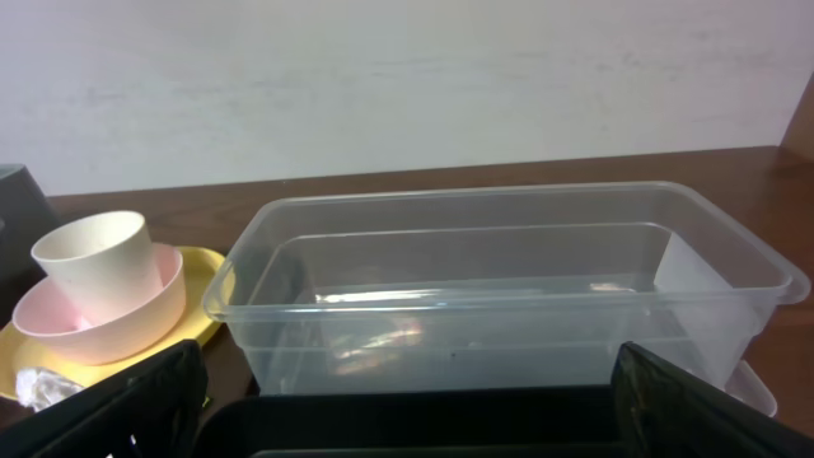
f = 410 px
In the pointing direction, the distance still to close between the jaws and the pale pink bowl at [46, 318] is 18.3 centimeters.
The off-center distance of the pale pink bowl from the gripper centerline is 27.6 centimeters to the left.
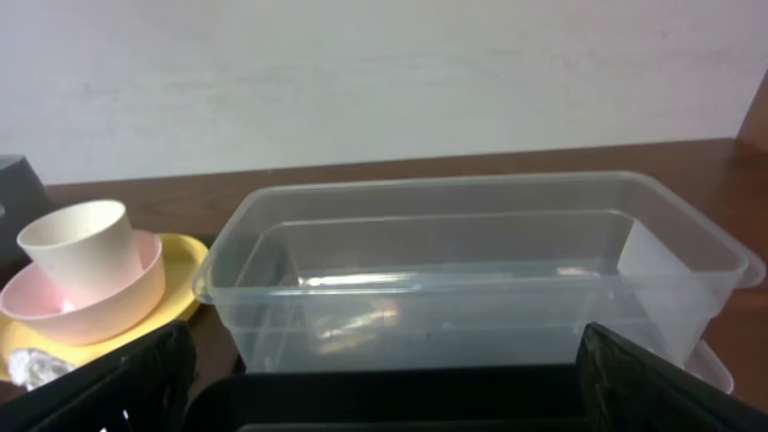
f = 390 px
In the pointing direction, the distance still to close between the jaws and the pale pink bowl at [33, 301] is 17.8 centimeters.
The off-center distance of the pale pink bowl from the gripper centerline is 28.0 centimeters to the left.
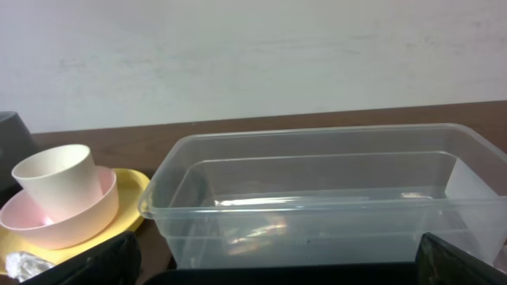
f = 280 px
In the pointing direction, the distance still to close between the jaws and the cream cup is 18.2 centimeters.
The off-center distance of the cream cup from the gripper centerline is 22.9 centimeters to the left.
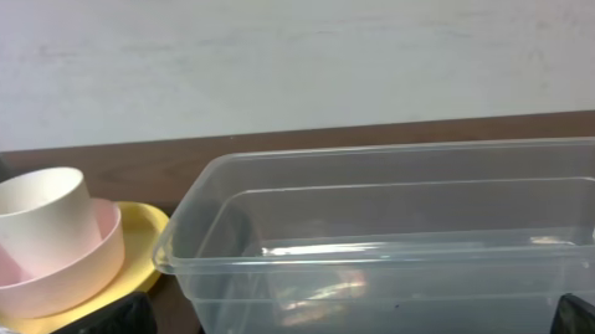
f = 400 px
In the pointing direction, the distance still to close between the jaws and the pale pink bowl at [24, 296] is 15.6 centimeters.
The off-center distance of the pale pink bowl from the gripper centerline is 23.7 centimeters to the left.
